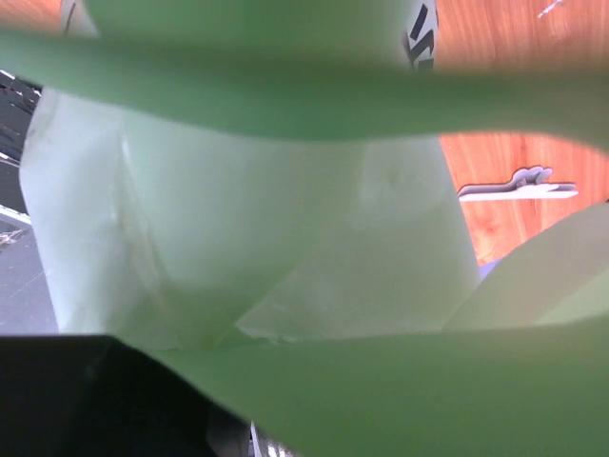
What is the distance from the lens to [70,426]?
0.099 feet

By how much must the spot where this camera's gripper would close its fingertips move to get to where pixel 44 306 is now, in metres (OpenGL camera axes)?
(-0.298, -0.075, -0.284)

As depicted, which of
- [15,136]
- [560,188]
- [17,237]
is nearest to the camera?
[15,136]

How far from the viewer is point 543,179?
0.40 metres

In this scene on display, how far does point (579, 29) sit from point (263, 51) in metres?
0.26

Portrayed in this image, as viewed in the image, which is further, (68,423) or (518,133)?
(518,133)

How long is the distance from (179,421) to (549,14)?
0.32 metres

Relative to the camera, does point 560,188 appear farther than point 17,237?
Yes

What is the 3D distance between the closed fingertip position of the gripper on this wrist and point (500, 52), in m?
0.24

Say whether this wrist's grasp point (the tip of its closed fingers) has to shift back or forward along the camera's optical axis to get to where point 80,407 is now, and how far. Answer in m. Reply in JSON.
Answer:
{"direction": "back", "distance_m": 0.118}

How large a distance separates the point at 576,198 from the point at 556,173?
0.260 feet

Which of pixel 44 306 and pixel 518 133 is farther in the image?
pixel 44 306

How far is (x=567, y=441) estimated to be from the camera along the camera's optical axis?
30 mm

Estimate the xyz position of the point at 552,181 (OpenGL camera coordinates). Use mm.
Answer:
(282, 50, -413)

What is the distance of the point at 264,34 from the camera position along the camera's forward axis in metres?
0.13

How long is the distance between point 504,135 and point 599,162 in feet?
0.49

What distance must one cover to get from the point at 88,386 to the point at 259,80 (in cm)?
11.7

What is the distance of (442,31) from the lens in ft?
0.81

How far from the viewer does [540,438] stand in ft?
0.10

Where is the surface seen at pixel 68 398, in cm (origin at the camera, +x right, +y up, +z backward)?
(-2.0, -1.4, -3.1)

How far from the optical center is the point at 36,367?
32 millimetres

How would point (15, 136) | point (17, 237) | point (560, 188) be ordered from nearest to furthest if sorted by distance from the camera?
point (15, 136)
point (17, 237)
point (560, 188)

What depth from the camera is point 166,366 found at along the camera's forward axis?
0.04m

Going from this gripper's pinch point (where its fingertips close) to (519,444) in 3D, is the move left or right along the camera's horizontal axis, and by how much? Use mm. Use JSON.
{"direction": "right", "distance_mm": 24}

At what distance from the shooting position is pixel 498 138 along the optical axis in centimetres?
34.1

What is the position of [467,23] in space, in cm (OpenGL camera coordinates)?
(11.1, 13.6, -24.5)
